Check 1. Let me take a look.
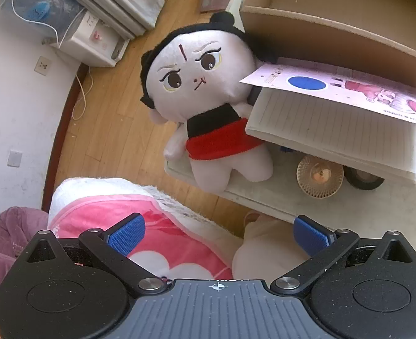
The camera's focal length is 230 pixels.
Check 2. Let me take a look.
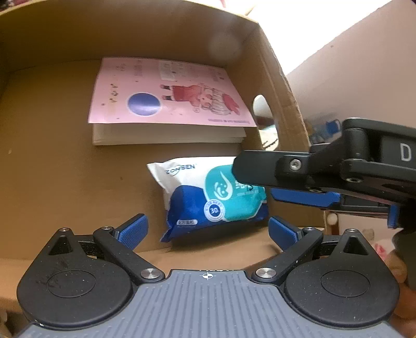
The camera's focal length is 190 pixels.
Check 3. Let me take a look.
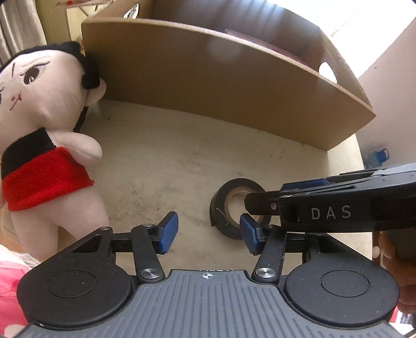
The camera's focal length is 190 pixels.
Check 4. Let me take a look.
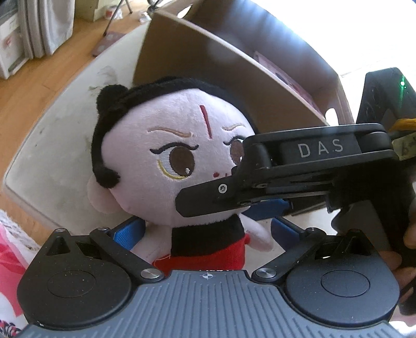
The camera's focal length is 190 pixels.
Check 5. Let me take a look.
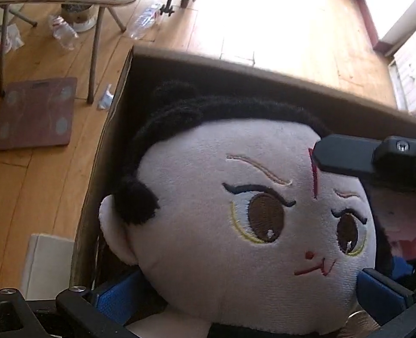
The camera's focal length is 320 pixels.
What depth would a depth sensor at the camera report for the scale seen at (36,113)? about 859 mm
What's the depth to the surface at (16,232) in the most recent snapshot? about 693 mm
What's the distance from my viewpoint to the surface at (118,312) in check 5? about 110 mm
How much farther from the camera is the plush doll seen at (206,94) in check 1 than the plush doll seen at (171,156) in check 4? 117 mm
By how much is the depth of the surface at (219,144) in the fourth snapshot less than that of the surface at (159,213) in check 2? 69 mm
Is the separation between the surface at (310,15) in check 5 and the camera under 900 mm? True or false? false
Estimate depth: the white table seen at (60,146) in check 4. about 167 mm
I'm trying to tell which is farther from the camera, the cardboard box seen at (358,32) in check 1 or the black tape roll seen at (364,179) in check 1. the black tape roll
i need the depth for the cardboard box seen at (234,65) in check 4 about 184 mm
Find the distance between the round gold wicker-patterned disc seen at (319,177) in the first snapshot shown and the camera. about 236 mm
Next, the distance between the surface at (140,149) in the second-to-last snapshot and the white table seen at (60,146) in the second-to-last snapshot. about 128 mm
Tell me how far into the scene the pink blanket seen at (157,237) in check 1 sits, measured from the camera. about 490 mm
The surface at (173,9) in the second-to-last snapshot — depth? about 160 mm
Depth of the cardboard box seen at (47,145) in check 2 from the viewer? about 161 mm
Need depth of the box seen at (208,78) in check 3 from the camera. about 175 mm
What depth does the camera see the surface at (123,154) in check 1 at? about 1107 mm
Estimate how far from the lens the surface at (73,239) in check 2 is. about 76 mm
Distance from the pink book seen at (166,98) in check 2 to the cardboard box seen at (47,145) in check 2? about 147 mm
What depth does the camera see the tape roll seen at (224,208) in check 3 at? about 202 mm
